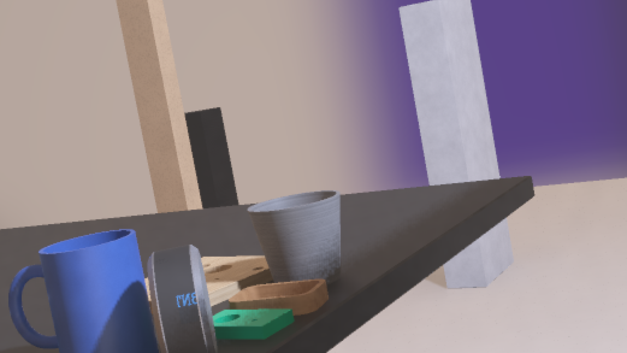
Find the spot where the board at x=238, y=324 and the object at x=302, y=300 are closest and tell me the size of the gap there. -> 0.004 m
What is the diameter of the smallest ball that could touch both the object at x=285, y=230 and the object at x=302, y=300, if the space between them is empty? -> 0.023 m
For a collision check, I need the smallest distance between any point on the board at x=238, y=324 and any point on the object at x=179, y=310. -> 0.020 m
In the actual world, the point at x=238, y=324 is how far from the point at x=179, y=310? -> 0.101 m
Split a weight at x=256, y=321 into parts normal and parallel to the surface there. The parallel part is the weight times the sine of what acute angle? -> 1 deg
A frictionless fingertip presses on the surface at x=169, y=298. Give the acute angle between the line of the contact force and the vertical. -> 67 deg
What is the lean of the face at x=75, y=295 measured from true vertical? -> 0 deg
